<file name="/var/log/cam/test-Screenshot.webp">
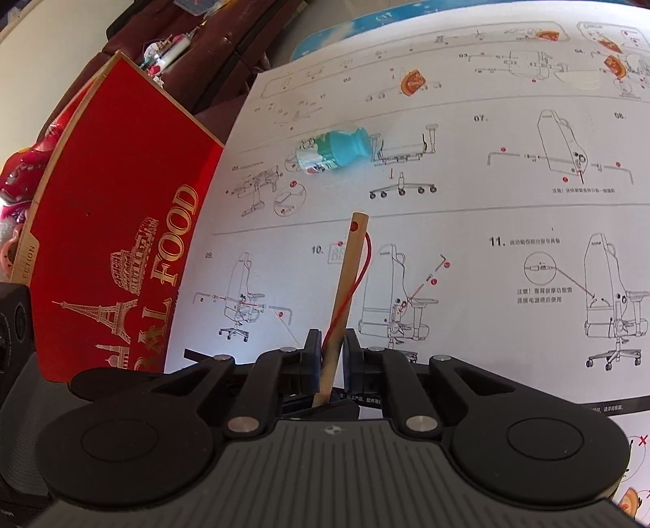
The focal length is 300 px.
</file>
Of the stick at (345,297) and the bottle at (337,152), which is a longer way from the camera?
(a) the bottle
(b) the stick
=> (a) the bottle
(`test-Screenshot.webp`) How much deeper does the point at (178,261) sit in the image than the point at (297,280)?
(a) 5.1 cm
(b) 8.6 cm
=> (b) 8.6 cm
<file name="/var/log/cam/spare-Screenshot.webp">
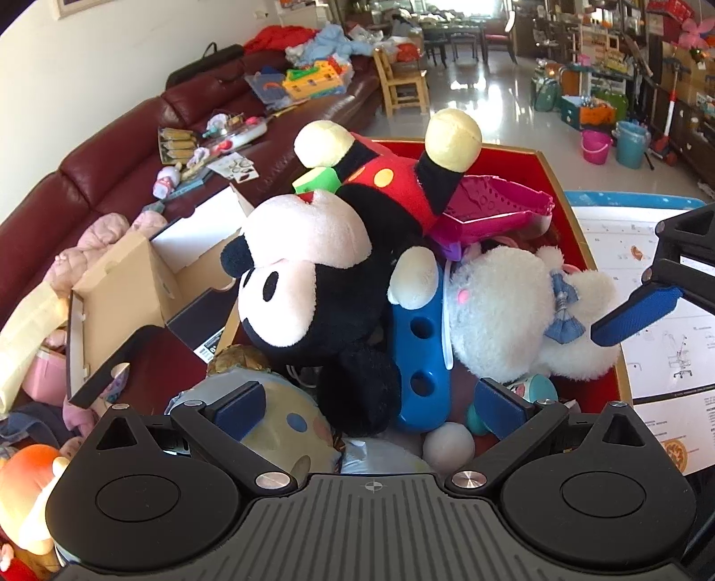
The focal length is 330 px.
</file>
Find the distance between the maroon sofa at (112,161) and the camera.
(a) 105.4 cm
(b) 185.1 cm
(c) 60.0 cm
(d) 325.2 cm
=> (a) 105.4 cm
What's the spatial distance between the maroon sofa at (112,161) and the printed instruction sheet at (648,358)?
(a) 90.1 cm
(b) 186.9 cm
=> (b) 186.9 cm
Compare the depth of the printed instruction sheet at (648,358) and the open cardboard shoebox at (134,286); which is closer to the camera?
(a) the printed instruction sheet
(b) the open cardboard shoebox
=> (a) the printed instruction sheet
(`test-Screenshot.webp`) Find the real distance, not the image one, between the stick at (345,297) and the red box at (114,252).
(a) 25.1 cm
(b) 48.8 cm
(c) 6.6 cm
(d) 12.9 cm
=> (a) 25.1 cm
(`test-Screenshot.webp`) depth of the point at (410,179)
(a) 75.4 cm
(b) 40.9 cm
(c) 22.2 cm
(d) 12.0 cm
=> (c) 22.2 cm
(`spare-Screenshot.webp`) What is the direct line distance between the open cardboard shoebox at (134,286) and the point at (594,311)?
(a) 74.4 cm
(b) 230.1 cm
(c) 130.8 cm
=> (a) 74.4 cm
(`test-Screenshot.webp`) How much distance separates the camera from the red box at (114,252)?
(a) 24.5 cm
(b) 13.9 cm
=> (a) 24.5 cm
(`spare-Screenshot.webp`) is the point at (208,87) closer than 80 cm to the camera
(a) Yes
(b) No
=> (b) No
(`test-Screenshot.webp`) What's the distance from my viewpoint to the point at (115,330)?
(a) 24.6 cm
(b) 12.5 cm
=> (a) 24.6 cm
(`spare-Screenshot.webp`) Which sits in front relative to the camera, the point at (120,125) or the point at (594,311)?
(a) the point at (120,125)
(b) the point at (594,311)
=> (b) the point at (594,311)
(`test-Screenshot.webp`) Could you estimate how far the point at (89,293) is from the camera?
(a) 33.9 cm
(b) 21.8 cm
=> (b) 21.8 cm
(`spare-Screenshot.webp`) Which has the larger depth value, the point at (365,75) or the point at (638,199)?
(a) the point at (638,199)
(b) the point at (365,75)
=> (b) the point at (365,75)
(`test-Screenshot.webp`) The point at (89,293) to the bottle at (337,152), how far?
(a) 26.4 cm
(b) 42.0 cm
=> (a) 26.4 cm
